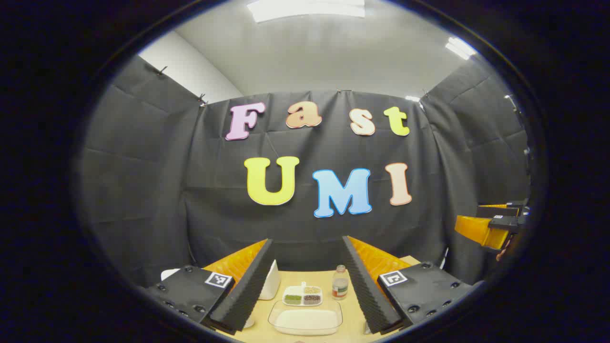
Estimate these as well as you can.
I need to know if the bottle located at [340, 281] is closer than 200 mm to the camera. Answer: No
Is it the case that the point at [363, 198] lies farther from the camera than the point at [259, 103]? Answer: No
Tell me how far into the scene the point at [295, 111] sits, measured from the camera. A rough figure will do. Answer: Approx. 1037 mm
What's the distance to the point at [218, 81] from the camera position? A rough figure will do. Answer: Approx. 1747 mm
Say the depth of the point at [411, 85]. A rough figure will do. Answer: Approx. 1800 mm
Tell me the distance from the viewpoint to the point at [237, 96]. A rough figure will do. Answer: Approx. 2335 mm
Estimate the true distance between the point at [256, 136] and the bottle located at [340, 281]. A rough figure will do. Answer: Approx. 1065 mm
